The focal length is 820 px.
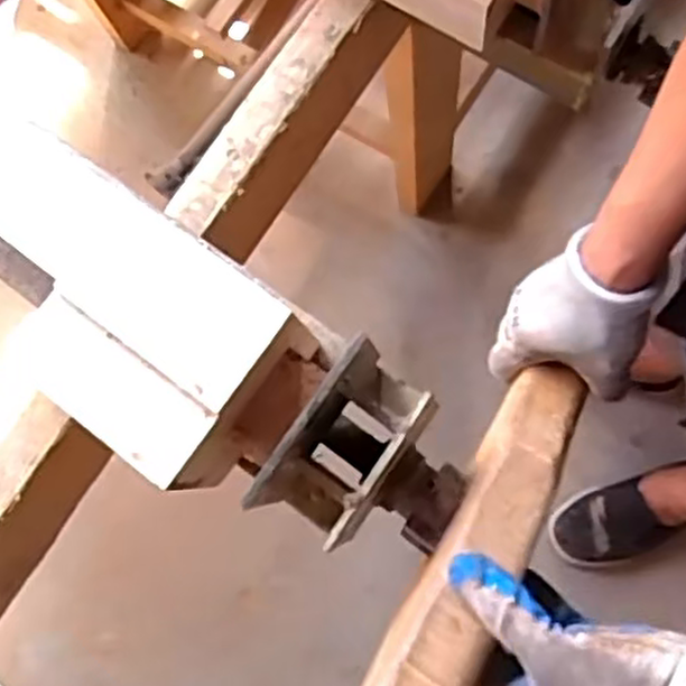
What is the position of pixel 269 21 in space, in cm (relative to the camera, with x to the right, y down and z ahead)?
(-13.1, -57.4, 139.1)

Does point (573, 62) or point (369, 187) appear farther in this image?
point (369, 187)

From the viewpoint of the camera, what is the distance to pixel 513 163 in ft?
4.586

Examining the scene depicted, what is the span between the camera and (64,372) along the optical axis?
1.479ft

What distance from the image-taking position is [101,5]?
1.304 meters

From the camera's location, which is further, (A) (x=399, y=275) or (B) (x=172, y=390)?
(A) (x=399, y=275)

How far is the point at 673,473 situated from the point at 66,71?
1213 mm

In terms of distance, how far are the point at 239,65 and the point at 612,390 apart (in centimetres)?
95.7

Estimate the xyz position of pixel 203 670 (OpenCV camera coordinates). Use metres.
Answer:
(-0.203, 0.468, 1.334)

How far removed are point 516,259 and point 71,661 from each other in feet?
2.920

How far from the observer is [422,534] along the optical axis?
1.745ft

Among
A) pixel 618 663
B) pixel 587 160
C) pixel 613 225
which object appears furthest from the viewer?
pixel 587 160

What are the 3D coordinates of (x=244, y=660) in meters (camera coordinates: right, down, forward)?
(-0.143, 0.458, 1.343)

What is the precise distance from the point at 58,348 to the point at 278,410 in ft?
0.404

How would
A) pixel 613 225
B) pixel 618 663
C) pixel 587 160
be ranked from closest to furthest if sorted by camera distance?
pixel 618 663 → pixel 613 225 → pixel 587 160

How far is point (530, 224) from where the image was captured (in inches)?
52.81

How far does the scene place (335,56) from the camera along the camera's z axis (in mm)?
645

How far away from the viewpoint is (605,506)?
1.246 m

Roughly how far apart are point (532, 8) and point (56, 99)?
112.2 centimetres

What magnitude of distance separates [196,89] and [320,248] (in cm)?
38.9

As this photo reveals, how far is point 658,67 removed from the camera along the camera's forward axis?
57.5cm

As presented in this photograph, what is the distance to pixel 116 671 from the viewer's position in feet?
4.288

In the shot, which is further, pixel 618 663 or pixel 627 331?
pixel 627 331
